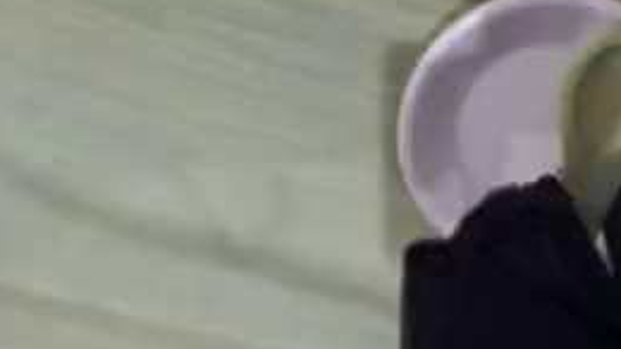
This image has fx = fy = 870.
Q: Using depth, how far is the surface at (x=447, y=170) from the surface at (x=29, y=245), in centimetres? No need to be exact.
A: 13 cm
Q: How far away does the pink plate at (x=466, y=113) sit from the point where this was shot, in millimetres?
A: 230 mm
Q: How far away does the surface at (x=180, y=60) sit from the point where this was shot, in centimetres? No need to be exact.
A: 24 cm
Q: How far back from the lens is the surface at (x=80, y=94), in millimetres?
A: 247 mm
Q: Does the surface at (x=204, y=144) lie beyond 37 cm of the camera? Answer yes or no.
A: no
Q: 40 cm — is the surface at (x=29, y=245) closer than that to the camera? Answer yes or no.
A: yes
